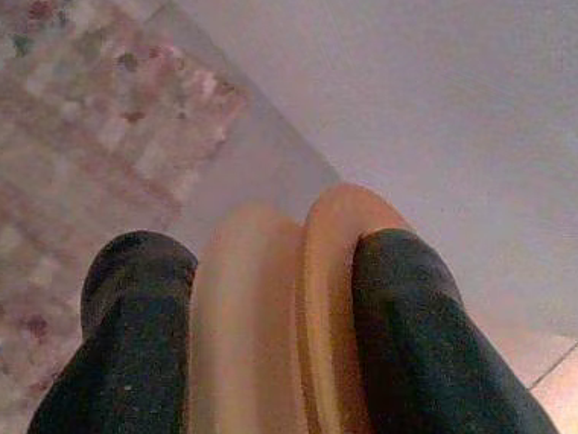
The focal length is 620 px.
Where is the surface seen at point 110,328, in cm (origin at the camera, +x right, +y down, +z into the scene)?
(-2.0, 1.3, 6.7)

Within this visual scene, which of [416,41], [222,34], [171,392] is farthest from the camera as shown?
[222,34]

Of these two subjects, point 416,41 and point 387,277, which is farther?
point 416,41

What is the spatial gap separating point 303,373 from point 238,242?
0.95 inches

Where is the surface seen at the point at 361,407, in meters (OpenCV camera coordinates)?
(0.008, 0.021, 0.068)

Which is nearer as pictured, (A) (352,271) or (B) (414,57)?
(A) (352,271)

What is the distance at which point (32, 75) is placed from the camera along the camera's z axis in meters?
0.652

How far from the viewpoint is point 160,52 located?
669mm

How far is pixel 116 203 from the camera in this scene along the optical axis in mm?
656

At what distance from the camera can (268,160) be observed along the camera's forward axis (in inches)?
26.78

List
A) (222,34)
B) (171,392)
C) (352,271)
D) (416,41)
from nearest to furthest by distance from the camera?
(171,392)
(352,271)
(416,41)
(222,34)

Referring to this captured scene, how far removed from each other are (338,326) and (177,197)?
23.88 inches

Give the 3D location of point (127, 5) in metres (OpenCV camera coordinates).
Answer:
(-0.179, -0.234, 0.667)

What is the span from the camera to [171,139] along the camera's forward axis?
0.667 meters

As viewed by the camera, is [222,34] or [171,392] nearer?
[171,392]

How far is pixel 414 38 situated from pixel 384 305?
0.920 ft

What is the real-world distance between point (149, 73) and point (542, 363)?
535mm

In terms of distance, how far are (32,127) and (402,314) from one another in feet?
2.166

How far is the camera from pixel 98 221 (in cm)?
65.3

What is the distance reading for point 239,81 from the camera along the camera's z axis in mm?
678

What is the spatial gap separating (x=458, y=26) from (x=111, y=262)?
23.7cm

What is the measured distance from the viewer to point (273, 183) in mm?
680

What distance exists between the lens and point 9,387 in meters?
0.634
